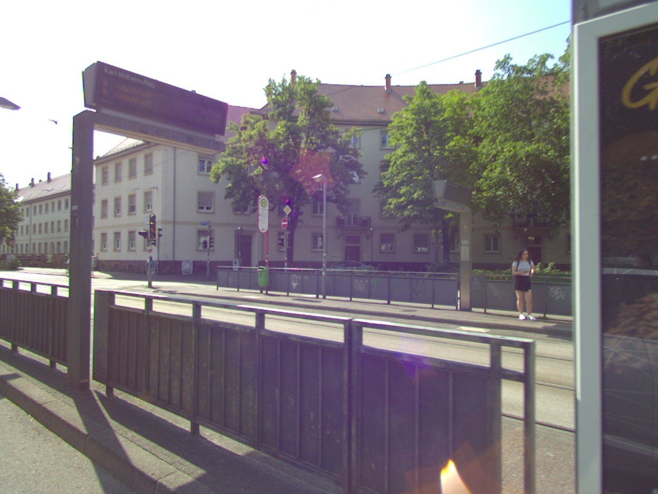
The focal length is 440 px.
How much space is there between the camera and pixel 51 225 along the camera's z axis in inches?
2550

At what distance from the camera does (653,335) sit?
7705mm

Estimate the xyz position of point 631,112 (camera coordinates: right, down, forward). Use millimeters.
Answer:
(1014, -439, 1523)

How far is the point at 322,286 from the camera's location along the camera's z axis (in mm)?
14815

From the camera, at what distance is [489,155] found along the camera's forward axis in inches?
1026

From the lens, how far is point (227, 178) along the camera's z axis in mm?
36178

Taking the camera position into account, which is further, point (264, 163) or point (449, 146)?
point (264, 163)

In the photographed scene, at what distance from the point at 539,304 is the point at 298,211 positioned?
24801mm

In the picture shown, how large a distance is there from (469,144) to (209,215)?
21.2 m

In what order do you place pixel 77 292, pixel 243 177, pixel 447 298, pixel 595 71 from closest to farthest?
pixel 595 71
pixel 447 298
pixel 77 292
pixel 243 177

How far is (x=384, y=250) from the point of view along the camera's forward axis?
129ft

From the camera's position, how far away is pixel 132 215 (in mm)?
36230

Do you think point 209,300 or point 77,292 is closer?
point 209,300

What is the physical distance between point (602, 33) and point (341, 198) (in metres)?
32.6

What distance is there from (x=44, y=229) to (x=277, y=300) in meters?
68.1

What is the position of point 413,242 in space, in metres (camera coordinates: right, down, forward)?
(7.44, -0.40, 39.53)

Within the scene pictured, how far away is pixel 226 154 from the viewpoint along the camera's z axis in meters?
32.3

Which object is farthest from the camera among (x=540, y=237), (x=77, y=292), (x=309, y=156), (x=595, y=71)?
(x=540, y=237)

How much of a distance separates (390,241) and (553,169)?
1970 cm

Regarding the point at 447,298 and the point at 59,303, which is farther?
the point at 59,303

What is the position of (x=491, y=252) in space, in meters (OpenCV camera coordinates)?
(13.93, 0.48, 38.72)

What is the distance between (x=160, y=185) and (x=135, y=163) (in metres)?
4.55

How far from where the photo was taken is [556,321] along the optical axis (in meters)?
9.53
